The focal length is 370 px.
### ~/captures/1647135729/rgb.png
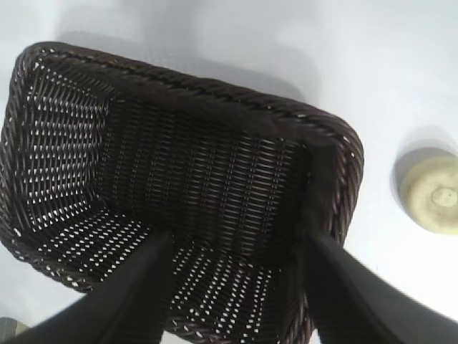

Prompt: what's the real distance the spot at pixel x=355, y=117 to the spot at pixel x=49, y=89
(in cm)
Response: 26.1

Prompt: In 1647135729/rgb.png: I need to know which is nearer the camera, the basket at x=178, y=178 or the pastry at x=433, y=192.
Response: pastry

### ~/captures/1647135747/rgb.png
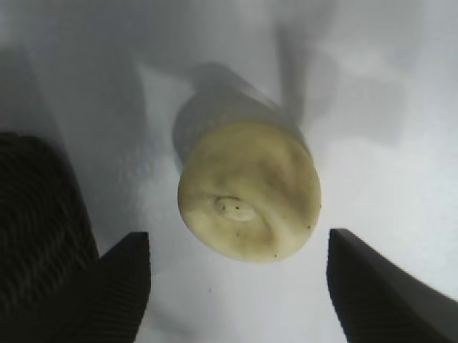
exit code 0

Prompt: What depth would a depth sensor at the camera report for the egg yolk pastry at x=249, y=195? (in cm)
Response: 13.7

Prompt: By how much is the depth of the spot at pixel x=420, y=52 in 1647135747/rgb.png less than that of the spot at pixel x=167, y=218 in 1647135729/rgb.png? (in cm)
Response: 22.2

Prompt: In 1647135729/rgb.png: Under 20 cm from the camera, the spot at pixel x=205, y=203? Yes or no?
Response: no

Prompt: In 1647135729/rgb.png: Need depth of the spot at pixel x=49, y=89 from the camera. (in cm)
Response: 30.6

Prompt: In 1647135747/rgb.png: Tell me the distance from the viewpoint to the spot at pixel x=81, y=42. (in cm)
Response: 16.2

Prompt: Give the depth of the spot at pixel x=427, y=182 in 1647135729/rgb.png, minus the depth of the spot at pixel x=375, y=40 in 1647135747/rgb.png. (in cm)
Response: 14.5

